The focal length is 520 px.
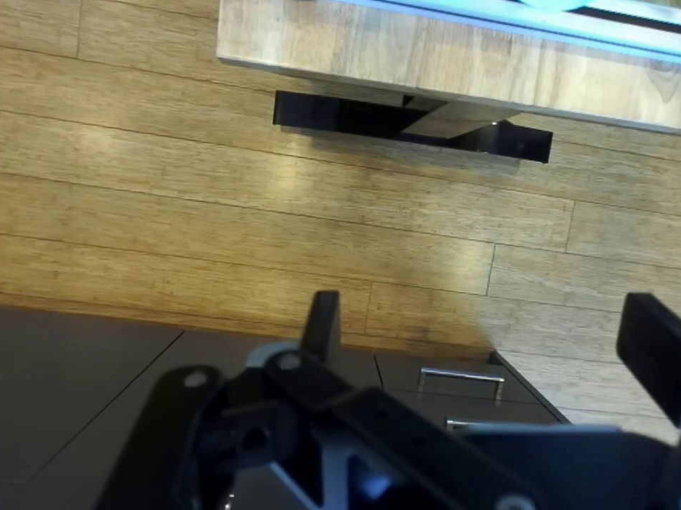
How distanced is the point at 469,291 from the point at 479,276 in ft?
0.153

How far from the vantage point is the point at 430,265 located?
131.9cm

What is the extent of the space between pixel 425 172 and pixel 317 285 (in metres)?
0.393

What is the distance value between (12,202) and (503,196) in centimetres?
117.4

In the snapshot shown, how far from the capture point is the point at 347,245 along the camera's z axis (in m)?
1.306

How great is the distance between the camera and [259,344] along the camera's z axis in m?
1.212

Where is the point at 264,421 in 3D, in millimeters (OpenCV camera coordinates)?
(-16, 36, 114)

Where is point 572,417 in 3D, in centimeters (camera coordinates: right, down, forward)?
(63.4, 44.7, 137.8)

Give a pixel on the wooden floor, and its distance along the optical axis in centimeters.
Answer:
[207,234], 129.5 centimeters

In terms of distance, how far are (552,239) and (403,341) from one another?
471 millimetres

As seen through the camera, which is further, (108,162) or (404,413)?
(108,162)

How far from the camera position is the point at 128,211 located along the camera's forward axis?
50.51 inches

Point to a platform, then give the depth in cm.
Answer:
(420, 52), 55.7 cm

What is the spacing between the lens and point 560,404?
137.4cm

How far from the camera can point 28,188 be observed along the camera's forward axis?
1.270 m

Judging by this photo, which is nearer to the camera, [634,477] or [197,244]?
[634,477]

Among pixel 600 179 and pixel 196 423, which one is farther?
pixel 600 179

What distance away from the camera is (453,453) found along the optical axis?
0.257 feet

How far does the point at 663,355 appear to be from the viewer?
12.9cm
